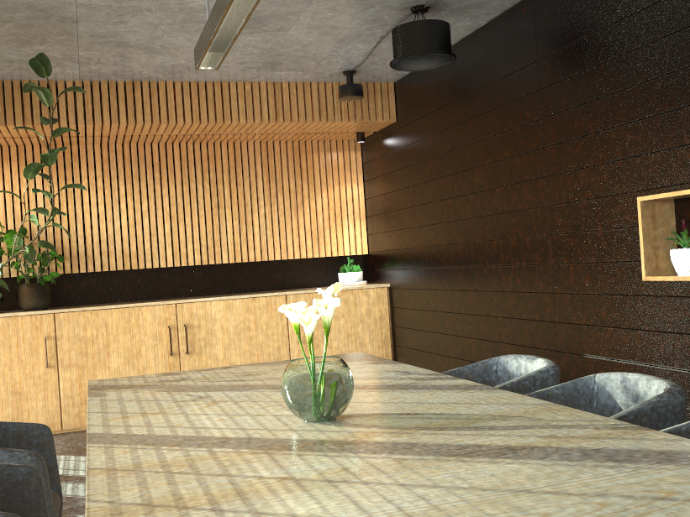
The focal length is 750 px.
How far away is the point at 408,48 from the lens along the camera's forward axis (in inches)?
223

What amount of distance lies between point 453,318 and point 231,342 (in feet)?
8.06

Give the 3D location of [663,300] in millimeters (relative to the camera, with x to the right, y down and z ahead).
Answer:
(1940, 254, 4635)

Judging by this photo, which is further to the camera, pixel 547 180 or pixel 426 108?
pixel 426 108

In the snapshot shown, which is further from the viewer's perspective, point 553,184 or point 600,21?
point 553,184

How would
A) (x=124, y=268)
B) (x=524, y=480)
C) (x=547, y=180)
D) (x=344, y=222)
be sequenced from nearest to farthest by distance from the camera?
(x=524, y=480), (x=547, y=180), (x=124, y=268), (x=344, y=222)

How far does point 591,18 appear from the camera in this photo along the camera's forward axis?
16.7 ft

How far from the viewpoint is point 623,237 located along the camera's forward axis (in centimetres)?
494

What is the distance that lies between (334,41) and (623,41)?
2584mm

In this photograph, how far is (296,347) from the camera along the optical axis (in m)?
8.33

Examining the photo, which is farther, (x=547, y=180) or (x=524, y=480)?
(x=547, y=180)

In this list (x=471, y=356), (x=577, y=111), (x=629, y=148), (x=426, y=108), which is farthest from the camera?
(x=426, y=108)

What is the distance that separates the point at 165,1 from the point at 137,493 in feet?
13.4

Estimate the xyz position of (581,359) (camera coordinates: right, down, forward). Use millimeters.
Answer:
(1692, 727, 5426)

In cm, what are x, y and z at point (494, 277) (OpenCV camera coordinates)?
(129, 16, 648)

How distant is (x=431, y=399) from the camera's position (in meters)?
3.29

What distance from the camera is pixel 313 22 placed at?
598 cm

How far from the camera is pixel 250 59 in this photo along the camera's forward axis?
6882mm

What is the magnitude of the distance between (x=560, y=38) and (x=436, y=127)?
2040 millimetres

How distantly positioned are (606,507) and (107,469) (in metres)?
1.53

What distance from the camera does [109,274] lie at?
8.45 meters

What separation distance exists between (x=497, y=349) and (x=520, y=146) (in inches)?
69.5

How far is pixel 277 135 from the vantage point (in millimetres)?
8530
